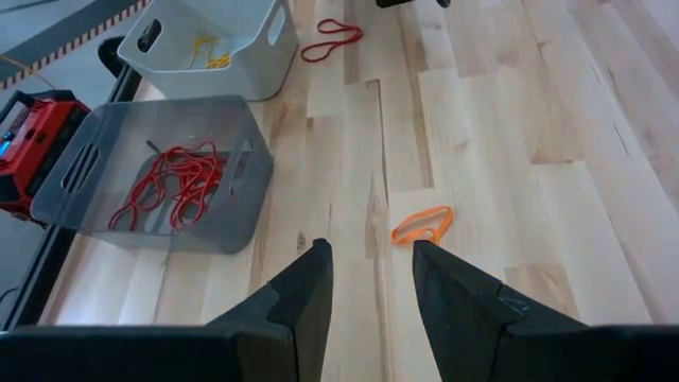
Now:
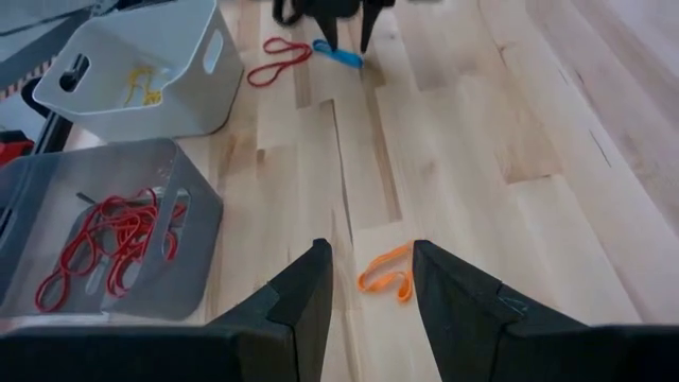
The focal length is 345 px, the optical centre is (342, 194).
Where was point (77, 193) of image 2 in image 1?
[147, 141]
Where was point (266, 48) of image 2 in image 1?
[320, 28]
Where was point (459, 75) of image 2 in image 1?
[498, 66]
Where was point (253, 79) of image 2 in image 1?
[306, 54]
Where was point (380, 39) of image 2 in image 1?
[427, 28]
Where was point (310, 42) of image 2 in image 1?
[361, 26]
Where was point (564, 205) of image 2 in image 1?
[582, 187]
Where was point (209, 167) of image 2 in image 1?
[263, 128]
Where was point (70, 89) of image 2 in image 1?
[145, 50]
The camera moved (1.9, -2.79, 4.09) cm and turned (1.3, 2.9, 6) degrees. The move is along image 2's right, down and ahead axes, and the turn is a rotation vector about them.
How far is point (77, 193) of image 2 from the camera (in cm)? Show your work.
Match in image 1: (147, 141)
Lens distortion: small
Without the rotation = (147, 141) rotated by (-1.3, -2.9, -6) degrees = (120, 170)
Disparity in x = 120 - 77 = 43 px
Pixels from centre = 120 - 342 = -222 px
Depth = (focal length × move right - pixels from centre × move ahead) / disparity = (345 × 1.9 - (-222) × 4.09) / 43 = (655.5 - (-907.98)) / 43 = 1563.48 / 43 = 36.4 cm
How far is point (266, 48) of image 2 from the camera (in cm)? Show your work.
Match in image 1: (320, 28)
Lens distortion: small
Without the rotation = (320, 28) rotated by (-1.3, -2.9, -6) degrees = (286, 41)
Disparity in x = 286 - 266 = 20 px
Pixels from centre = 286 - 342 = -56 px
Depth = (focal length × move right - pixels from centre × move ahead) / disparity = (345 × 1.9 - (-56) × 4.09) / 20 = (655.5 - (-229.04)) / 20 = 884.54 / 20 = 44.2 cm
